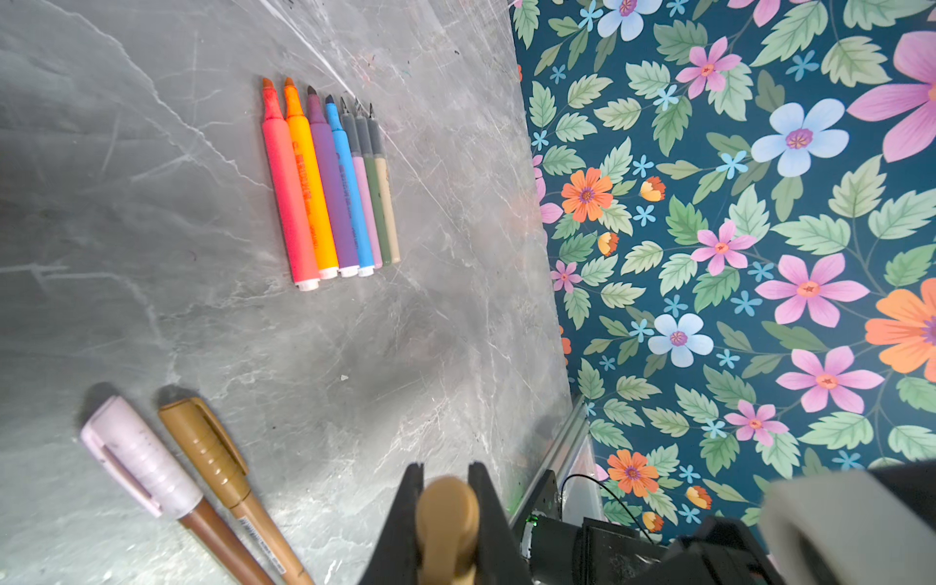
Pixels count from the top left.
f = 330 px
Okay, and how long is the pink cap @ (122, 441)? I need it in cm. roughly 6 centimetres
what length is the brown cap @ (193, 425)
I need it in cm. roughly 6 centimetres
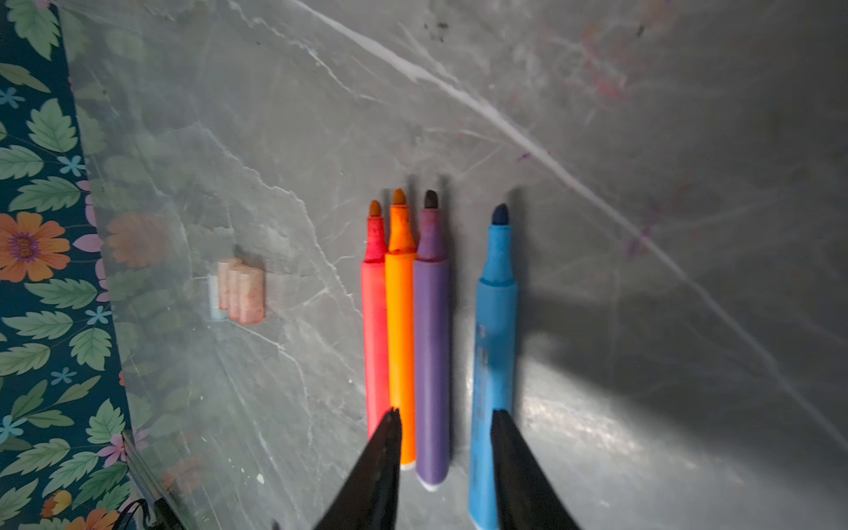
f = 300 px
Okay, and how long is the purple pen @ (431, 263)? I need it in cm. roughly 12 centimetres
